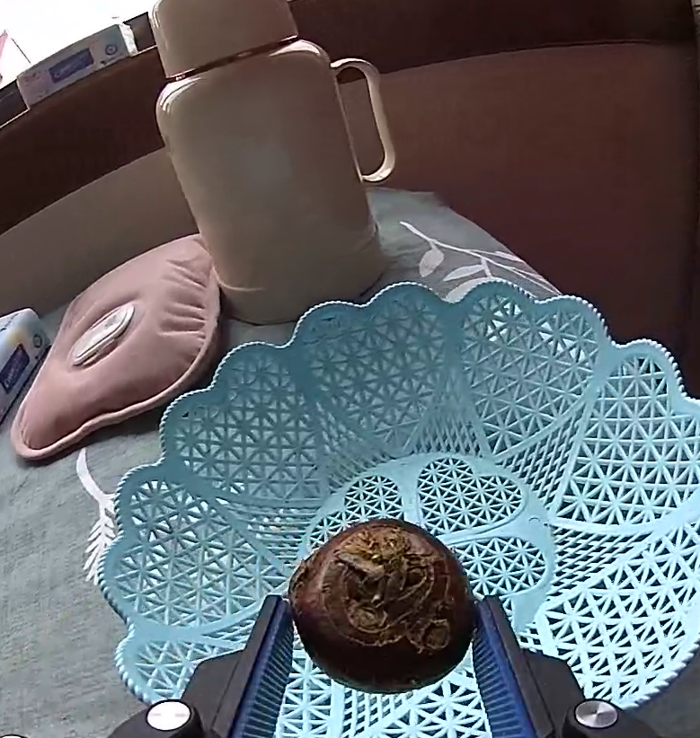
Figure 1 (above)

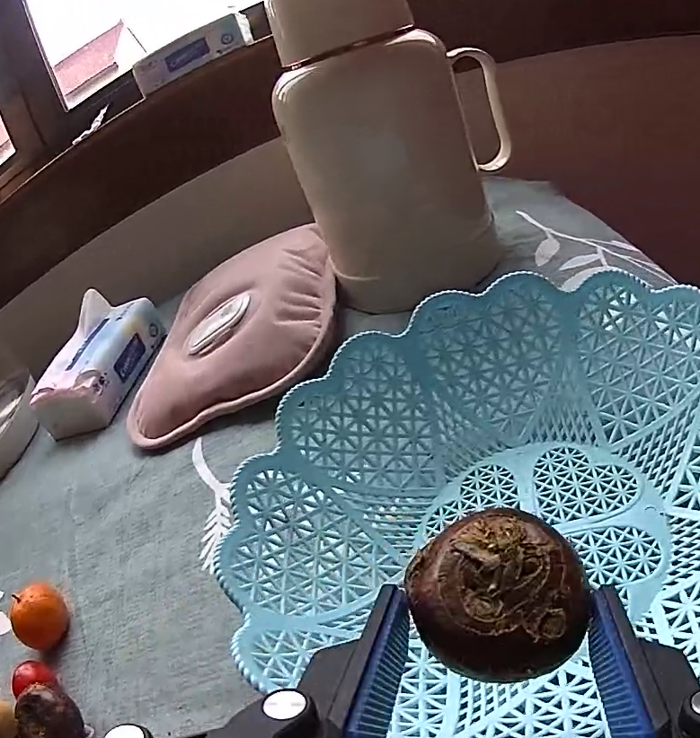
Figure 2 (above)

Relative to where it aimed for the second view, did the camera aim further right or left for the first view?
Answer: right
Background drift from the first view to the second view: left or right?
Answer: right
